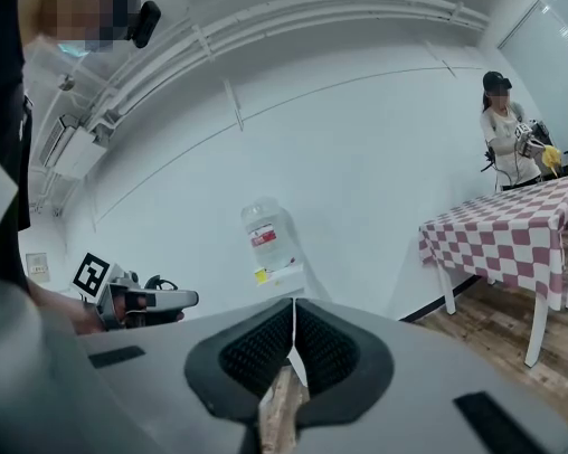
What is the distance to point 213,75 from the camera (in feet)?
4.568

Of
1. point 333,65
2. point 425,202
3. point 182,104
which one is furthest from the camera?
point 182,104

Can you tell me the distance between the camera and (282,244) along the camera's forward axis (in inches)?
41.28

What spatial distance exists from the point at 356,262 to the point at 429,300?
28.94 inches

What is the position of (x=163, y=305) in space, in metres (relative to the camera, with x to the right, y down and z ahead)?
(-0.153, 0.101, 0.183)

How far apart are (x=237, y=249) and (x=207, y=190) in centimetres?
57.3

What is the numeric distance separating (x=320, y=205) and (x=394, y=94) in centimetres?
127.8

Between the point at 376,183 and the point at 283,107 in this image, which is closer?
the point at 376,183

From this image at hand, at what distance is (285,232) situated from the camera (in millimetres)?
1109

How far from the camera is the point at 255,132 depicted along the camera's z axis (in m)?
1.305

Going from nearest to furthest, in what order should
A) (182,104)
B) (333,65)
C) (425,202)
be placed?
(425,202), (333,65), (182,104)

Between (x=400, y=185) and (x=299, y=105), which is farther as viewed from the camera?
(x=299, y=105)

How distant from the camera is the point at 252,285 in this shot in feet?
4.254

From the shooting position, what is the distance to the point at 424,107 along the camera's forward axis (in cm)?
103.1

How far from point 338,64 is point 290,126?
90.0 centimetres

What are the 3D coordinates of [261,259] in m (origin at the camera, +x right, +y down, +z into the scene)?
(-0.144, 0.207, 1.052)

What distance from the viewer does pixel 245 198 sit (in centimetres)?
130.9

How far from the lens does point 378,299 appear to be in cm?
111.9

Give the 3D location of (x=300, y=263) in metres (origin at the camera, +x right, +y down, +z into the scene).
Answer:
(0.106, 0.243, 1.112)

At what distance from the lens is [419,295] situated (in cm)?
105.1

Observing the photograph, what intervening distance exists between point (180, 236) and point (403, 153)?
80.00 inches

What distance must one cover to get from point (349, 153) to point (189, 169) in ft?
4.620
